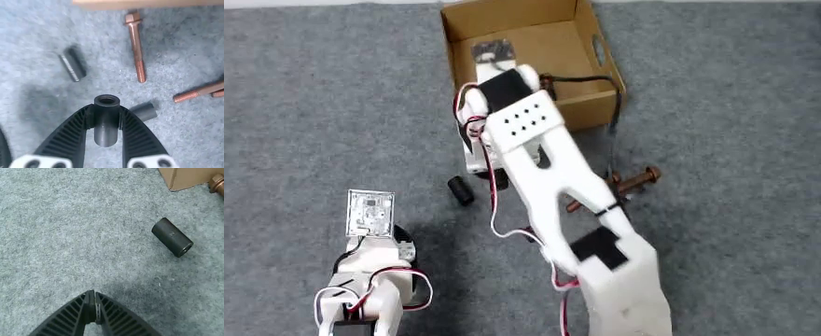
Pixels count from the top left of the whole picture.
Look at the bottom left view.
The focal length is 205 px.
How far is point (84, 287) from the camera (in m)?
0.177
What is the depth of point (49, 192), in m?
0.225
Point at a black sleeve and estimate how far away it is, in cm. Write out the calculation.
Location: (172, 237)
Opposite edges: (164, 244), (179, 229)
Size in pixels = sqrt((179 - 164)^2 + (244 - 229)^2) = 21 px
Real size ≈ 1.8 cm
Depth = focal length * real size / size in pixels = 205 * 1.8 / 21 = 17.6 cm
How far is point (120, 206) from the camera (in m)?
0.211
